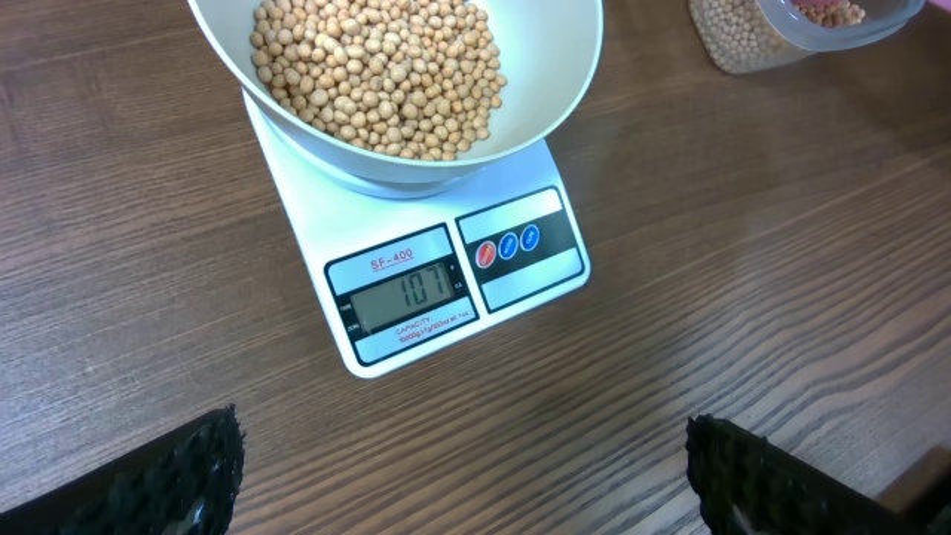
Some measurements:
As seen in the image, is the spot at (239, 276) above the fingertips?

Yes.

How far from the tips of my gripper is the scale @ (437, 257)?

The fingertips are 6.6 in from the scale.

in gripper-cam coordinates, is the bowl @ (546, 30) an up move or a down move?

The gripper should go up.

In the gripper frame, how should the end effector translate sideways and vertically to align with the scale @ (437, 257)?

Move 0.8 in left and 1.4 in down.

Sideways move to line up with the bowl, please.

Around 1.4 in right.

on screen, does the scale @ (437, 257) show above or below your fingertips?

In the image, the scale @ (437, 257) is above the fingertips.

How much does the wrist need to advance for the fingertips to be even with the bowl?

Approximately 7.9 in.

